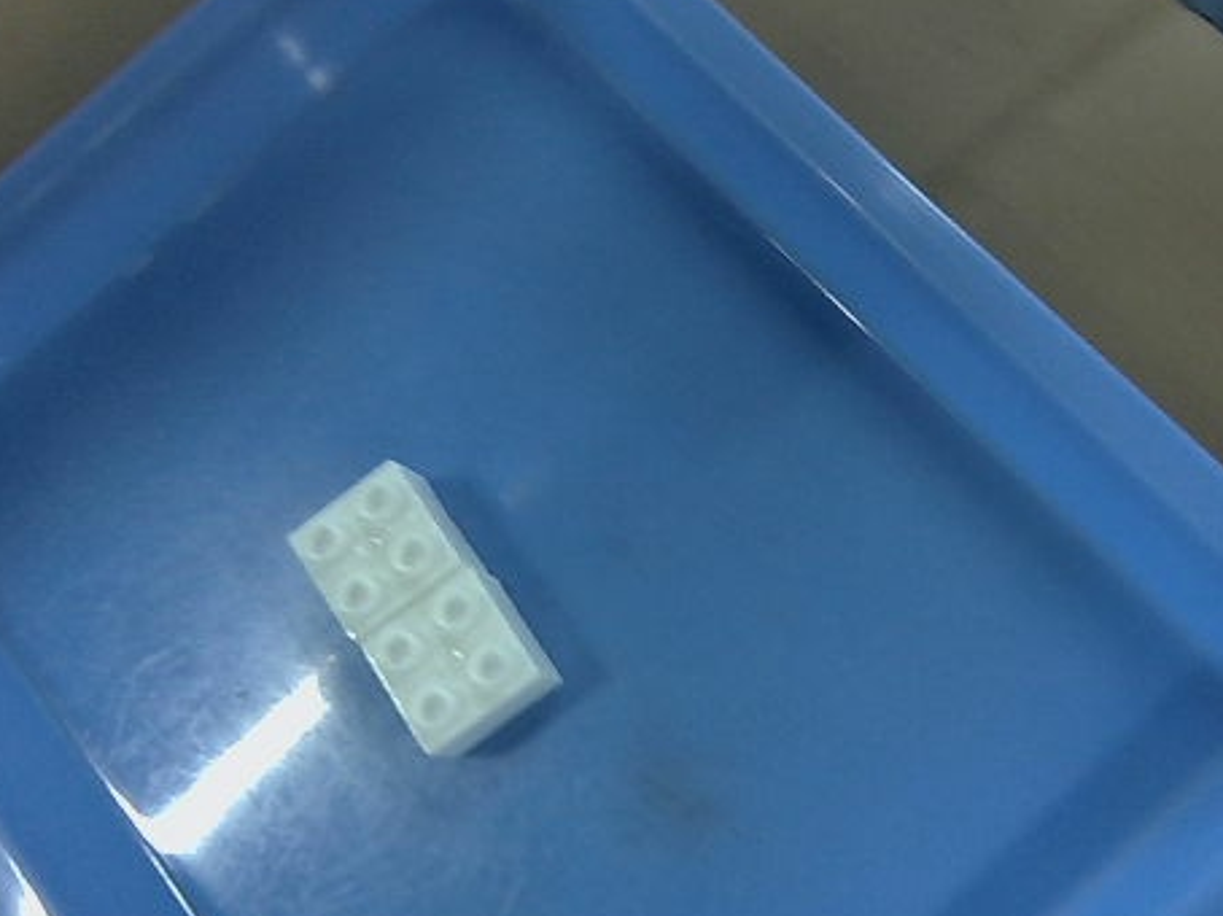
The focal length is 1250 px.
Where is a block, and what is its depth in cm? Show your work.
Location: (435, 626)
Edges: (346, 494), (500, 725)
Size in the image = sqrt((500 - 346)^2 + (725 - 494)^2) = 278 px
Actual size: about 7.0 cm
Depth = focal length * actual size / size in the image = 1250 * 7.0 / 278 = 31.5 cm
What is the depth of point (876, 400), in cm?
31.1
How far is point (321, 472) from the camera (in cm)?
33.3
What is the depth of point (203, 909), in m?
0.324
